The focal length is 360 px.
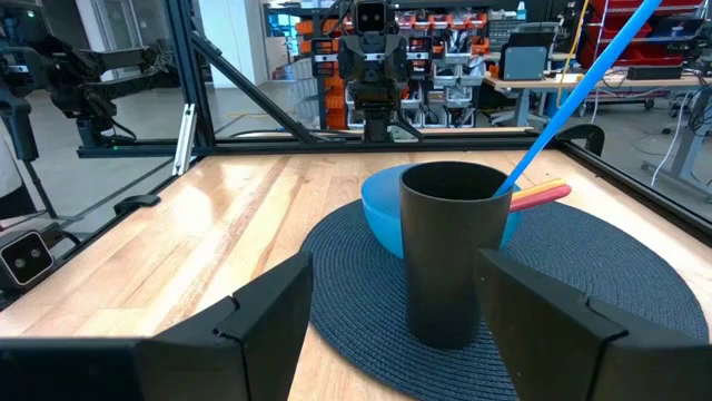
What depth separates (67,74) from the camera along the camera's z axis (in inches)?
26.75

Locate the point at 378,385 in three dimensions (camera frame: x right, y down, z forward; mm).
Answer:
(14, 129, 250)

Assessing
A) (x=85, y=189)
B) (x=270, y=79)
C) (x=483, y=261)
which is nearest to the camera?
(x=483, y=261)

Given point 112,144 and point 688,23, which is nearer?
point 112,144

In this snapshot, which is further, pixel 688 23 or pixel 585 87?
pixel 688 23

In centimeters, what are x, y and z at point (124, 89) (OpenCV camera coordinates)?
(-48.6, -23.2, 73.6)

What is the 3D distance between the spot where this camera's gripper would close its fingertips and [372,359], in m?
0.186

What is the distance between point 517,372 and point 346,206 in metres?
0.430

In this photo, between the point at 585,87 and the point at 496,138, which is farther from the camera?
the point at 496,138

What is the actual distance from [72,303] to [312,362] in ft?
0.825

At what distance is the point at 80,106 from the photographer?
2.361ft

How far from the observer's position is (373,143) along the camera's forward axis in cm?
74.4

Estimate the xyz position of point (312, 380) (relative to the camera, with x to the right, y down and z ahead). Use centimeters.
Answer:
(-3.4, 12.8, 25.6)

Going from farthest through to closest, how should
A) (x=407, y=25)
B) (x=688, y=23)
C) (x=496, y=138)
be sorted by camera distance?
(x=688, y=23) → (x=407, y=25) → (x=496, y=138)

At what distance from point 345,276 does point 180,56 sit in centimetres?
56.7

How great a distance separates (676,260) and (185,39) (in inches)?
31.54

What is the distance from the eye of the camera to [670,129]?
3.758 m

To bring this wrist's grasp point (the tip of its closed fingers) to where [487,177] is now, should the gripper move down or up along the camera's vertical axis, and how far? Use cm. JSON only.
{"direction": "up", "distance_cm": 3.7}

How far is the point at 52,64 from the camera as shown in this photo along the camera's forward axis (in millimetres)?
643

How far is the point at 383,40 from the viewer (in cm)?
55.2

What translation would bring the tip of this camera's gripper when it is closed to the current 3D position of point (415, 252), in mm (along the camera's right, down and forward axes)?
(29, 17, 145)

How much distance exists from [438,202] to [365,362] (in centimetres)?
13.3

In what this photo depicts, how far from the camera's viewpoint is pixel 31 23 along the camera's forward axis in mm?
615

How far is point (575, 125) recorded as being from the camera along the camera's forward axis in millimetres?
708

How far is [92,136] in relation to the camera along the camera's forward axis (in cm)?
75.1

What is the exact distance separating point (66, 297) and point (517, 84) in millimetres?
2344

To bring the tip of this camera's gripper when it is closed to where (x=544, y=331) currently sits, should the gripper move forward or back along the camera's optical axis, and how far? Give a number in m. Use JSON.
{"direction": "back", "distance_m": 0.037}
